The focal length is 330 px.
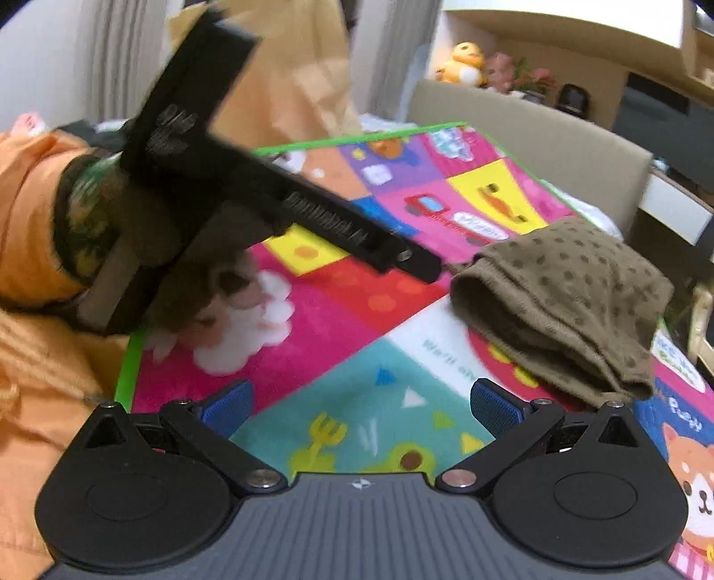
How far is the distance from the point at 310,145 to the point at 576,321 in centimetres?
40.3

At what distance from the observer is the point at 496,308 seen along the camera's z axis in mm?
263

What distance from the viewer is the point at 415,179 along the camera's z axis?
52.3 cm

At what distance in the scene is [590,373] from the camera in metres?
0.22

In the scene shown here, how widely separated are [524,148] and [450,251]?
1.22 metres

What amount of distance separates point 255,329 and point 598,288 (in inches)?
11.71

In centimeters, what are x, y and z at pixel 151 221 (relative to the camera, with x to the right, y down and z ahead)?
(-10.0, -3.8, 13.2)

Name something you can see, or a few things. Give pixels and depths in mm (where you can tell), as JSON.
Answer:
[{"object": "orange sleeve", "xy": [31, 232]}, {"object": "garment", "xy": [567, 295], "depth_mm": 247}]

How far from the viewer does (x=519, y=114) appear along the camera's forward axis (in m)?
1.22

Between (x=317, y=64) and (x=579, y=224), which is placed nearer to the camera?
(x=579, y=224)

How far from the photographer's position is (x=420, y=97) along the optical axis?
1.70 metres

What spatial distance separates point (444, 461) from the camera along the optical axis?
0.524 ft

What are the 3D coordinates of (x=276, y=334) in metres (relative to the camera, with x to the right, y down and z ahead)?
(-0.059, 0.022, 0.221)

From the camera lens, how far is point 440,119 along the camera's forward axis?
1608 millimetres

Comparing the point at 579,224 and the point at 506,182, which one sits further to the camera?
the point at 506,182

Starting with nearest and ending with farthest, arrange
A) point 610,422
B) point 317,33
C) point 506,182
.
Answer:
point 610,422, point 317,33, point 506,182

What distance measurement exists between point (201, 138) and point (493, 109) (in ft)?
5.38

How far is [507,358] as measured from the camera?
9.58 inches
